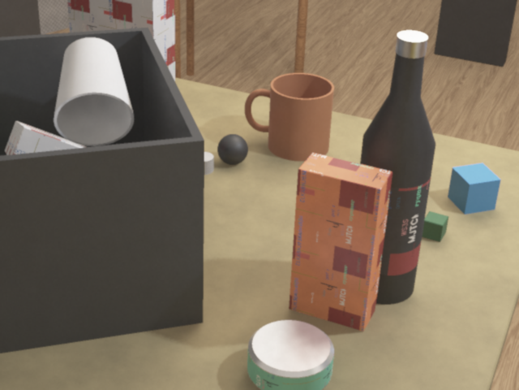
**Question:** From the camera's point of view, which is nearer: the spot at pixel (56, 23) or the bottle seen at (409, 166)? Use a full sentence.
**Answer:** Depth-wise, of the spot at pixel (56, 23) and the bottle seen at (409, 166), the nearer is the bottle seen at (409, 166).

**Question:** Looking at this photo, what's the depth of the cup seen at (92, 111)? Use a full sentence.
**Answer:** The cup seen at (92, 111) sits 106.9 centimeters from the camera.

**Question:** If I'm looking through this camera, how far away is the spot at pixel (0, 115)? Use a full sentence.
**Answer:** Looking through the camera, the spot at pixel (0, 115) is about 112.5 centimeters away.

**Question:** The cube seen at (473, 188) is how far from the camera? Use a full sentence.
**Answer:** The cube seen at (473, 188) lies at roughly 118.9 centimeters from the camera.

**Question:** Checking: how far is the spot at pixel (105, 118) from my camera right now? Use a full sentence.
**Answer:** The estimated depth of the spot at pixel (105, 118) from the camera is 106.4 centimeters.

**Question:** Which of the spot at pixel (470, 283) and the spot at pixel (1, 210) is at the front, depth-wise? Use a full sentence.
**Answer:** Of the spot at pixel (470, 283) and the spot at pixel (1, 210), the camera is closer to the spot at pixel (1, 210).

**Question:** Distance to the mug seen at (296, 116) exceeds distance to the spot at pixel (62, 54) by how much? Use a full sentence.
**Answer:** Compared with the spot at pixel (62, 54), the mug seen at (296, 116) is farther from the lens by 16.9 centimeters.

